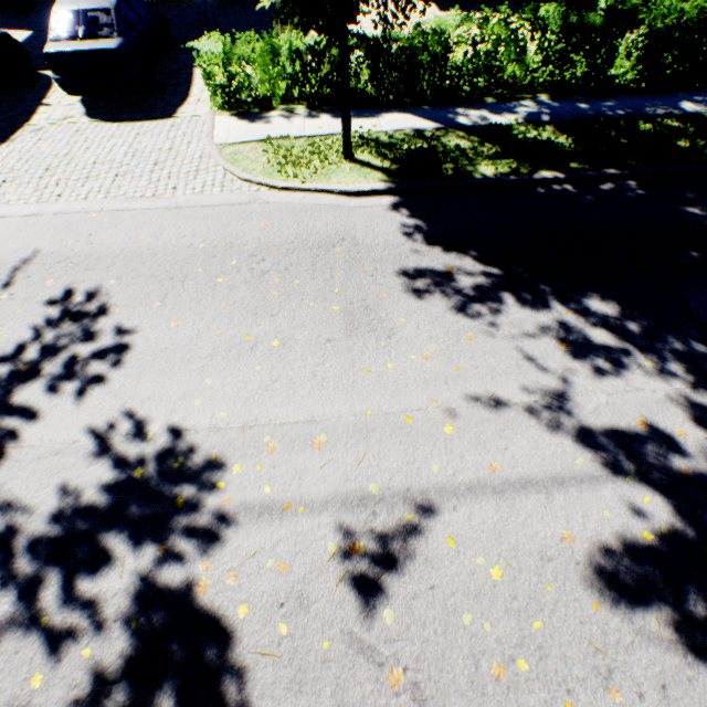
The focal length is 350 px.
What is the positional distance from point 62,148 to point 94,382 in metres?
6.40

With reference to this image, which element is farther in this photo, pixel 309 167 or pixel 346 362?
pixel 309 167

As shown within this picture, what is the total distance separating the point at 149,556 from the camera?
11.1ft

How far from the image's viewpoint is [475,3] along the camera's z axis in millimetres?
13094

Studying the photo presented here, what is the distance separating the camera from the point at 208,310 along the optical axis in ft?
16.6

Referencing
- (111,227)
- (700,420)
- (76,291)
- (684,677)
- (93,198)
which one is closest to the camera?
(684,677)

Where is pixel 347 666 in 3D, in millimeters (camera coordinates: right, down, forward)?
(-50, 2597, 2932)

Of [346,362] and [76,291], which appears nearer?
[346,362]

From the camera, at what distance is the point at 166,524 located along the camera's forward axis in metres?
3.54

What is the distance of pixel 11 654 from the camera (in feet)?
9.84

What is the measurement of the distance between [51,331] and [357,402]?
171 inches

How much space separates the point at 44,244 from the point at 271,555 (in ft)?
20.5

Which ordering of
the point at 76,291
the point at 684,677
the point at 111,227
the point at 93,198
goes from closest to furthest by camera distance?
the point at 684,677, the point at 76,291, the point at 111,227, the point at 93,198

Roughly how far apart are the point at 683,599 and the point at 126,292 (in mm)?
7341

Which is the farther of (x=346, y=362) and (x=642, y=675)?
(x=346, y=362)

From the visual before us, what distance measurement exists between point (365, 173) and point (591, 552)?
6655 millimetres

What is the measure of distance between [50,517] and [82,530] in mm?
397

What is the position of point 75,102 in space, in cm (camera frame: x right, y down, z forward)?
(-701, -634, 892)

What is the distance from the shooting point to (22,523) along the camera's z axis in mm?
3555

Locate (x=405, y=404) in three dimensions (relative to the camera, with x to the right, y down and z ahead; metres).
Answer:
(0.63, 0.61, 4.21)

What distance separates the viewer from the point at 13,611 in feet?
10.4

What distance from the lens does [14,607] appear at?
3.18 metres

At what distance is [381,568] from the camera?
331 cm
